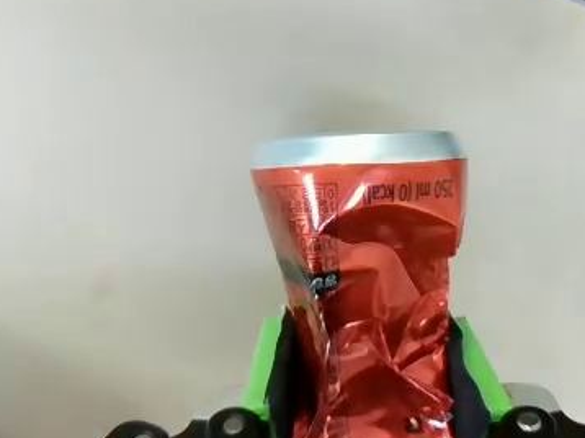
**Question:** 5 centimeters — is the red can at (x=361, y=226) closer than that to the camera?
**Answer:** Nope.

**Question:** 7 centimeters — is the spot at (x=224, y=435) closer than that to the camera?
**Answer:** Nope.

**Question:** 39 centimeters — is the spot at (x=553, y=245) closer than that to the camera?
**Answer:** Yep.

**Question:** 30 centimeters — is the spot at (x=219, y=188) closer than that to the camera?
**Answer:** Yep.

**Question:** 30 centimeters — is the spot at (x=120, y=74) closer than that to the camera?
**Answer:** Yep.

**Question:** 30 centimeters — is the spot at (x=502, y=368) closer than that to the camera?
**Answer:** Yep.

